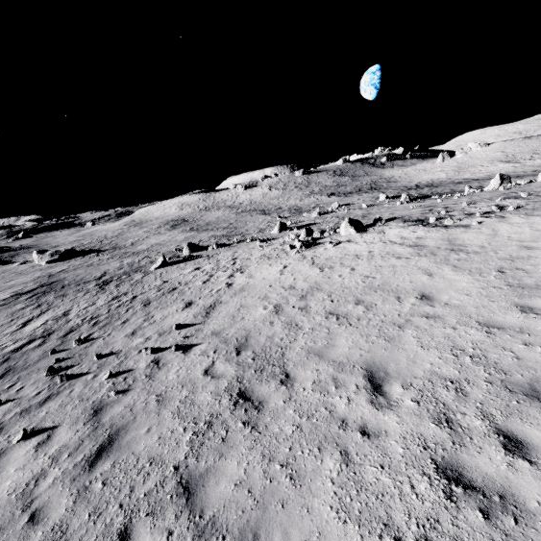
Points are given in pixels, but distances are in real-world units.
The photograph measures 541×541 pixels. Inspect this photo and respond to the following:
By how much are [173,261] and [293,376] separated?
1023 inches

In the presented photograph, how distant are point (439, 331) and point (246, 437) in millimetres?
5070

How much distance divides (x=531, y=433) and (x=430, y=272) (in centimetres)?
682

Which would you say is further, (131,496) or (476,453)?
(131,496)

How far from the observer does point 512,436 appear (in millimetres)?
4734

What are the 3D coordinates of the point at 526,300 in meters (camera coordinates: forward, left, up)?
(7.82, -6.24, -0.71)

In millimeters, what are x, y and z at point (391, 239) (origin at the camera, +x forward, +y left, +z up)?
(16492, -6371, 1657)

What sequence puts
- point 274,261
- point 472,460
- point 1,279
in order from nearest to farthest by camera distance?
point 472,460
point 274,261
point 1,279

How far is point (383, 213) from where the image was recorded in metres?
29.3

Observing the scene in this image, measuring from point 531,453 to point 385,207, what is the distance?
120 feet

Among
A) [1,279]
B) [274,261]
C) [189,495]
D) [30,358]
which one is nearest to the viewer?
[189,495]

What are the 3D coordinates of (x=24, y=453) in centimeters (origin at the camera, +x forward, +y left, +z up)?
(689, 558, -413)

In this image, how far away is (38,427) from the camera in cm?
775

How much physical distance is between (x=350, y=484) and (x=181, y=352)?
6765mm

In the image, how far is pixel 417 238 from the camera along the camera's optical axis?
50.1 feet

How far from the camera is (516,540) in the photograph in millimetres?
3625

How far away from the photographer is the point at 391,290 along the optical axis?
411 inches

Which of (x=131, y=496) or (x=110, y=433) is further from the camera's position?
(x=110, y=433)

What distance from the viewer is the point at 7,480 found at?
20.2 feet

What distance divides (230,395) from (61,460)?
12.0ft

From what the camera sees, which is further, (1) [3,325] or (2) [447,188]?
(2) [447,188]

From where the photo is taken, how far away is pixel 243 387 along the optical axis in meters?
7.41

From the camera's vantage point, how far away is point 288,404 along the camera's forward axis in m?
6.53
